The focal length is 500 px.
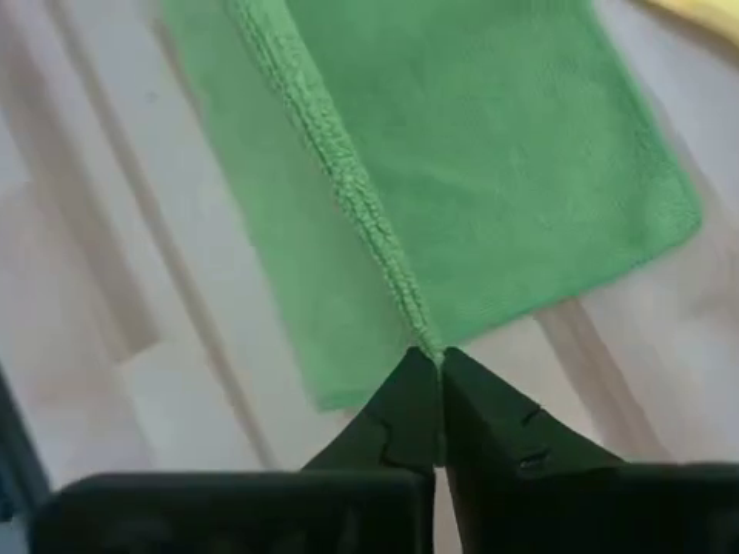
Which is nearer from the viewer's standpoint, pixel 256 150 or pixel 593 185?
pixel 593 185

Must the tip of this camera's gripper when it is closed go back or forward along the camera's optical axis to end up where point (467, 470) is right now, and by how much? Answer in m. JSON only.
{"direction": "back", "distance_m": 0.031}

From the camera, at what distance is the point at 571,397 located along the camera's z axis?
195mm

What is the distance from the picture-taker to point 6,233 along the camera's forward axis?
240 millimetres

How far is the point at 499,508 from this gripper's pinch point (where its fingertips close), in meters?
0.046

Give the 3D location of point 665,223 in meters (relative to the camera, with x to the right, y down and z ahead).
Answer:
(0.117, -0.021, 0.193)

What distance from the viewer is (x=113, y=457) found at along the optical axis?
0.225 metres

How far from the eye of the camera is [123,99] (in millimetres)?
233

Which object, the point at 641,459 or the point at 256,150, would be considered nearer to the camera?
the point at 641,459

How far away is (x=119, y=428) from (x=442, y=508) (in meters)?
0.146

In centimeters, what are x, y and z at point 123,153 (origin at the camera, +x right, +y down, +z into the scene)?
(-11.3, -5.7, 23.2)

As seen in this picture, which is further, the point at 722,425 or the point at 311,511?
the point at 722,425

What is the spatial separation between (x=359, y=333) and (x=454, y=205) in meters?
0.066

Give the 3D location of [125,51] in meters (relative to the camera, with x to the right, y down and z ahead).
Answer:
(-0.113, -0.105, 0.234)

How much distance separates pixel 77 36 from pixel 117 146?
5.9cm

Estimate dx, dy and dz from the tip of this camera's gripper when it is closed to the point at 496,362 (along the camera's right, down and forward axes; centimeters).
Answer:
(3.8, 1.5, 9.2)

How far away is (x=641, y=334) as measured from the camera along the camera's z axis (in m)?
0.192

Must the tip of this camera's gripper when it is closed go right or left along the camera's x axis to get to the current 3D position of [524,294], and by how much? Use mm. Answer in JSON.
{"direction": "right", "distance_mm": 49}

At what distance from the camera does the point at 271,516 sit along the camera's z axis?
3.5 cm

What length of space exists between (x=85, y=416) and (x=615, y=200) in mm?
248

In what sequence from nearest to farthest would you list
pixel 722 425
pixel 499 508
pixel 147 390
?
pixel 499 508, pixel 722 425, pixel 147 390

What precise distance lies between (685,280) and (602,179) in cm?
5.1

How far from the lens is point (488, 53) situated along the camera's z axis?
20.7 centimetres

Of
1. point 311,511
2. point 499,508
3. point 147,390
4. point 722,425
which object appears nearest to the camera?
point 311,511

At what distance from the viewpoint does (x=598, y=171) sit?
198 mm

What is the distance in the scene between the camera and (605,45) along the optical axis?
200 mm

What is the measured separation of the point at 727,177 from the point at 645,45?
0.062m
